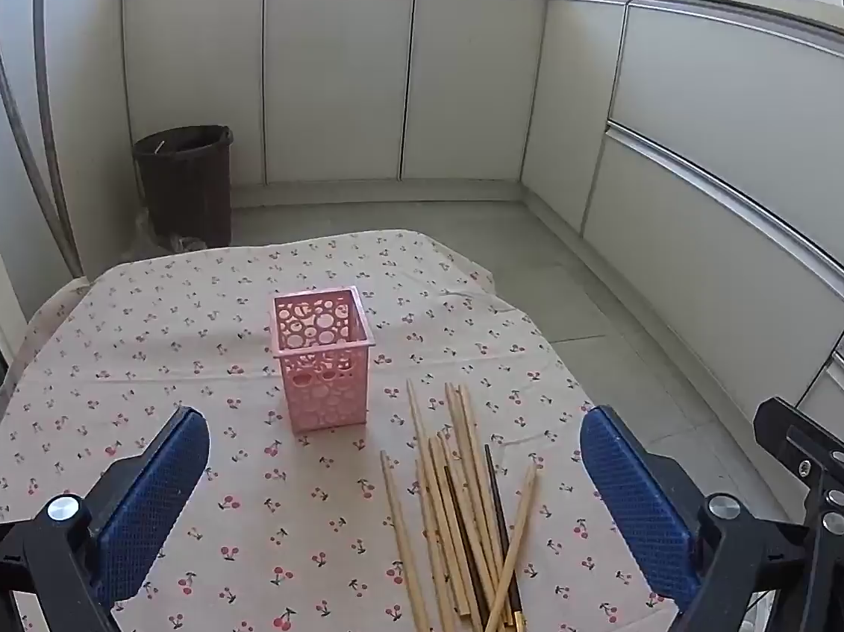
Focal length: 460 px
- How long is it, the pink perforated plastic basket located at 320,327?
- The longest side of the pink perforated plastic basket located at 320,327 is approximately 4.7 in.
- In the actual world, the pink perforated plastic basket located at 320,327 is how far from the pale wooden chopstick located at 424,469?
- The vector from the pink perforated plastic basket located at 320,327 to the pale wooden chopstick located at 424,469 has a length of 6.1 in.
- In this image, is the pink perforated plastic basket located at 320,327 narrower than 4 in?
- Yes.
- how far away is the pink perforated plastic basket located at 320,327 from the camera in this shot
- Looking through the camera, the pink perforated plastic basket located at 320,327 is about 16.1 in away.
